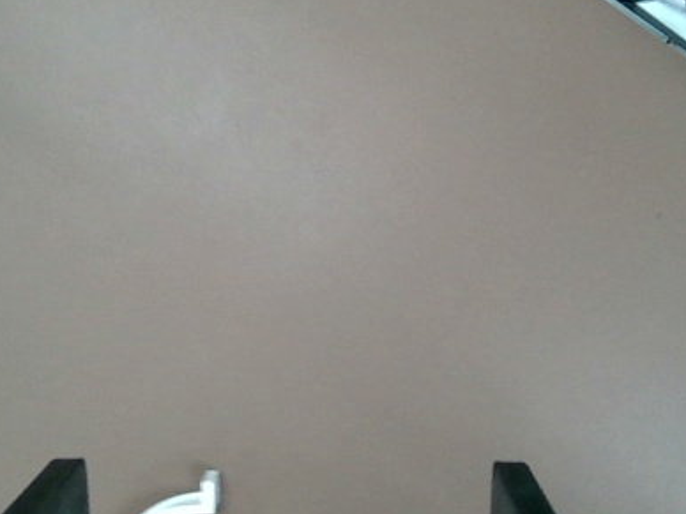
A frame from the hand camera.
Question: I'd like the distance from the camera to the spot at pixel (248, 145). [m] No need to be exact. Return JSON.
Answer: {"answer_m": 0.55}

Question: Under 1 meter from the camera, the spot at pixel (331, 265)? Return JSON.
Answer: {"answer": true}

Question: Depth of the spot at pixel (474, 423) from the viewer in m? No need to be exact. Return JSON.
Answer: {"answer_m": 0.54}

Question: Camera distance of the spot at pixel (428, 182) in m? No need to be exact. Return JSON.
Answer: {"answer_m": 0.54}

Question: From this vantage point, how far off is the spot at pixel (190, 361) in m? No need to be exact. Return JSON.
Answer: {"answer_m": 0.54}

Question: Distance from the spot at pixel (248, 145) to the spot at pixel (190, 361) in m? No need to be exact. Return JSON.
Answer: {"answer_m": 0.18}

